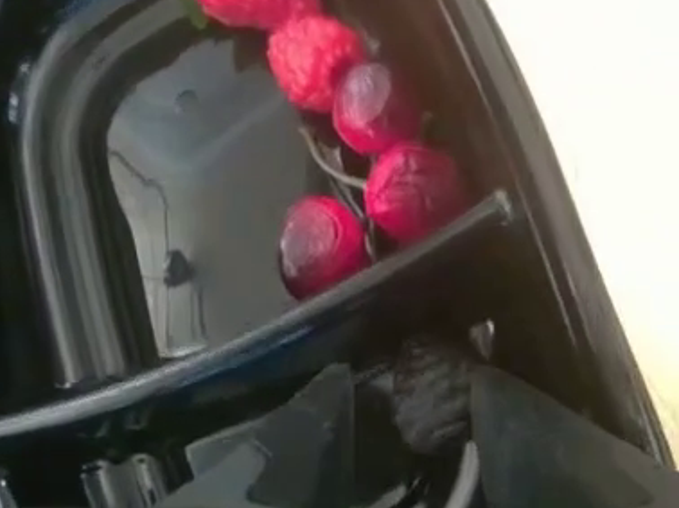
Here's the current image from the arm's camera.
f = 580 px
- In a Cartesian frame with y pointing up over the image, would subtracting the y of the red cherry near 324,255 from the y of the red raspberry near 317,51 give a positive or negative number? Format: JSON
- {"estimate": "positive"}
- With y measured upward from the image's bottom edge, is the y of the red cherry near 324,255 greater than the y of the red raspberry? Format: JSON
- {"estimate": "no"}
